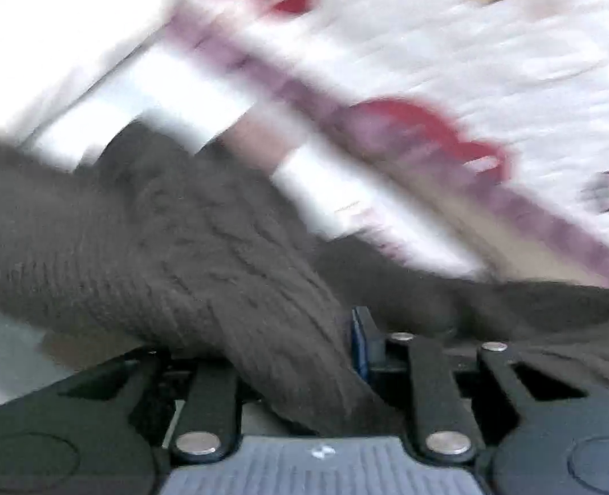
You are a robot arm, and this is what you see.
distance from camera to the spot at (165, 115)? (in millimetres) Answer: Approximately 392 mm
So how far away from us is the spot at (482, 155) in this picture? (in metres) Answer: Approximately 0.426 m
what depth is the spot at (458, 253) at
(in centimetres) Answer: Approximately 51.2 cm
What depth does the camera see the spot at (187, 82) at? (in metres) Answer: Approximately 0.433 m
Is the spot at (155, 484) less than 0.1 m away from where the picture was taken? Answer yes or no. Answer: Yes
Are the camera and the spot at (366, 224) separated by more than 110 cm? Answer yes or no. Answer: No
